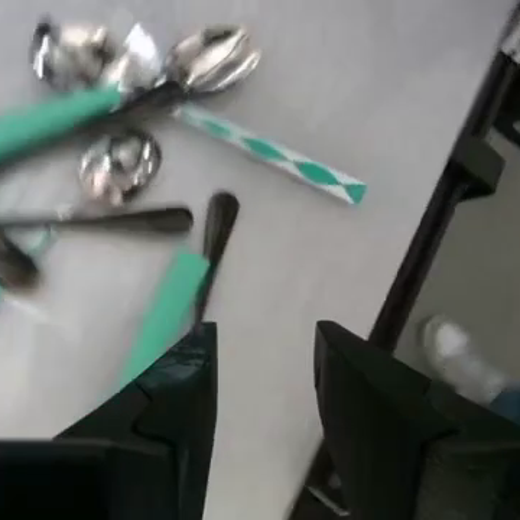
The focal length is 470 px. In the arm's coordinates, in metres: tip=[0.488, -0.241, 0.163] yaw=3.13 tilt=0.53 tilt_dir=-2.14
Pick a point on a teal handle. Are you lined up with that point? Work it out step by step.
Teal handle: pixel (165, 312)
Where the gripper would land: (155, 327)
Error right in the image ≈ 0.005 m
Error up in the image ≈ 0.007 m
Image right, in the arm's axes = (cos(yaw), sin(yaw)) = (cos(3.13), sin(3.13)) = (-1.000, 0.012)
Image up, in the arm's axes = (-sin(yaw), cos(yaw)) = (-0.012, -1.000)
Move = error right × image right + error up × image up = 0.005 × (-1.000, 0.012) + 0.007 × (-0.012, -1.000) = (-0.005, -0.007) m
Target = tip + move = (0.488, -0.241) + (-0.005, -0.007) = (0.483, -0.248) m
Length of the move = √((-0.005)² + (-0.007)²) = 0.009 m
Lined up (within 0.02 m)? 0.009 < 0.02, so yes
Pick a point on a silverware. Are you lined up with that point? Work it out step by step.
Silverware: pixel (120, 166)
Where the gripper would land: (155, 327)
Error right in the image ≈ -0.019 m
Error up in the image ≈ 0.087 m
Image right, in the arm's axes = (cos(yaw), sin(yaw)) = (cos(3.13), sin(3.13)) = (-1.000, 0.012)
Image up, in the arm's axes = (-sin(yaw), cos(yaw)) = (-0.012, -1.000)
Move = error right × image right + error up × image up = -0.019 × (-1.000, 0.012) + 0.087 × (-0.012, -1.000) = (0.018, -0.087) m
Target = tip + move = (0.488, -0.241) + (0.018, -0.087) = (0.506, -0.328) m
Length of the move = √(0.018² + (-0.087)²) = 0.089 m
Lined up (within 0.02 m)? 0.089 ≥ 0.02, so no
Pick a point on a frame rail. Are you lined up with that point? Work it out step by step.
Frame rail: pixel (444, 217)
Where the gripper would land: (155, 327)
Error right in the image ≈ 0.190 m
Error up in the image ≈ 0.068 m
Image right, in the arm's axes = (cos(yaw), sin(yaw)) = (cos(3.13), sin(3.13)) = (-1.000, 0.012)
Image up, in the arm's axes = (-sin(yaw), cos(yaw)) = (-0.012, -1.000)
Move = error right × image right + error up × image up = 0.190 × (-1.000, 0.012) + 0.068 × (-0.012, -1.000) = (-0.191, -0.066) m
Target = tip + move = (0.488, -0.241) + (-0.191, -0.066) = (0.297, -0.307) m
Length of the move = √((-0.191)² + (-0.066)²) = 0.202 m
Lined up (within 0.02 m)? 0.202 ≥ 0.02, so no
